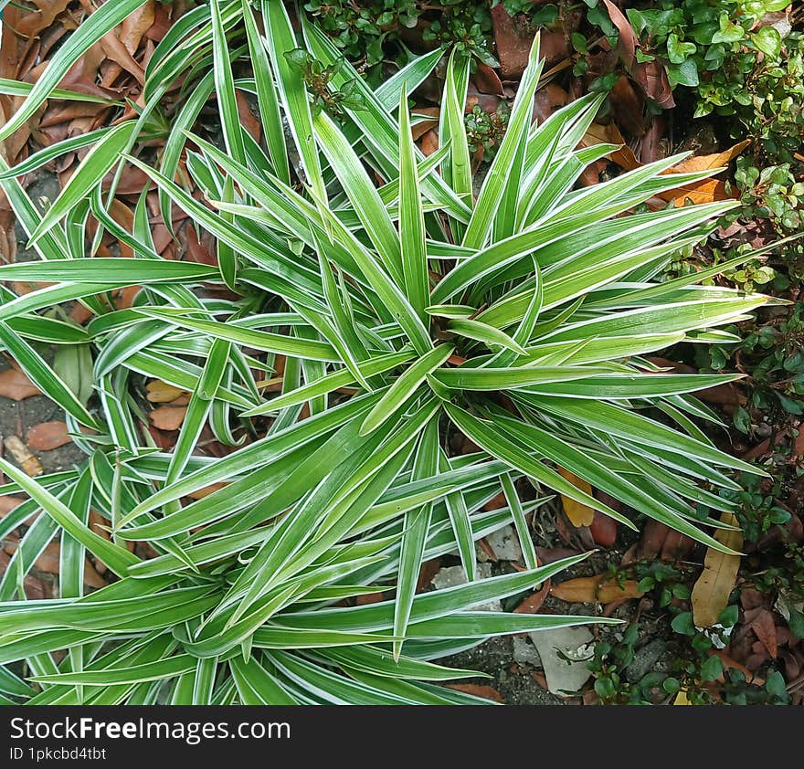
Can you estimate how far the yellow leaf at column 716, row 576 is from the small stone at column 460, row 579?

The distance is about 6.4 inches.

Report the depth value at the small stone at column 460, row 579.

It's about 26.5 inches away.

Say the depth of the yellow leaf at column 716, row 576.

It's roughly 26.1 inches from the lens.

I want to know how far point column 782, row 131 is from the camera.

25.7 inches.

Tell me how far into the scene point column 300, row 270 sits, measured from the camera.

Close to 24.4 inches.

If I'm looking through this camera, how far away is point column 739, row 437?

Its depth is about 26.7 inches.

What's the depth to point column 780, row 486?

Estimated at 25.7 inches.

